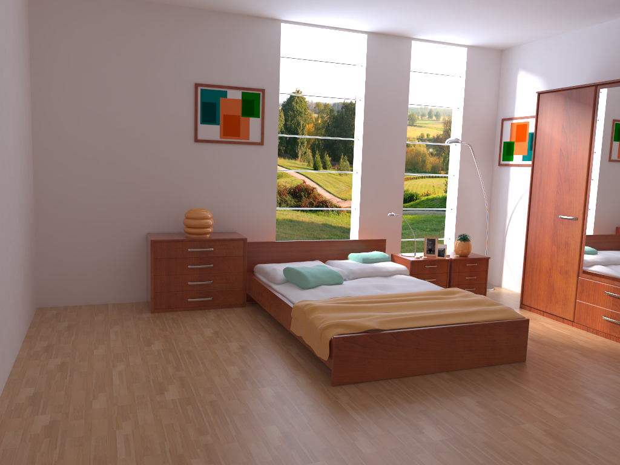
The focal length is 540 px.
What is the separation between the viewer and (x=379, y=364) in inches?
126

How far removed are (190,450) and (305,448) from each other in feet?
1.67

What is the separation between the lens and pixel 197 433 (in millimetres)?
2520

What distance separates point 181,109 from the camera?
474 centimetres

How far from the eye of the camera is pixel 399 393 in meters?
3.04

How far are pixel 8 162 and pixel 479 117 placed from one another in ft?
15.2

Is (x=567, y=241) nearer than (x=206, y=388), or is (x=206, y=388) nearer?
(x=206, y=388)

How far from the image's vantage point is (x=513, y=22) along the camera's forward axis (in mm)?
4777

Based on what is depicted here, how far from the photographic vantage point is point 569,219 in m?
4.51

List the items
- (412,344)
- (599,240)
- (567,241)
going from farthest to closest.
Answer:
(567,241), (599,240), (412,344)

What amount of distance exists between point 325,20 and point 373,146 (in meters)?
1.30

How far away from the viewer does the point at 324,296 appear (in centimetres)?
396

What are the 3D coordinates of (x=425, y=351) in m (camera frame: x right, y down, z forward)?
(0.72, 0.73, 3.31)

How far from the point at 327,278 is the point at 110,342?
1.68 m

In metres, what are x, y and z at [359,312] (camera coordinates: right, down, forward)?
(0.32, 0.52, 3.53)

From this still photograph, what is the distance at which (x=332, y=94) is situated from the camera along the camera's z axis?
7410 millimetres

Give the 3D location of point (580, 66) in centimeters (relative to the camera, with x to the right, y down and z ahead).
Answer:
(249, -152, 493)

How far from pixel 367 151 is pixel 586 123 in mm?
1988

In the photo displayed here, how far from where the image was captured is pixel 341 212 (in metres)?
7.65

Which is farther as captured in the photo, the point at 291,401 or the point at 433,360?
the point at 433,360

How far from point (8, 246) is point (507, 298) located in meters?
4.43

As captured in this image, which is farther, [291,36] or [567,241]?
[291,36]

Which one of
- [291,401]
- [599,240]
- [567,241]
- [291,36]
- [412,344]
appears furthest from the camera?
[291,36]
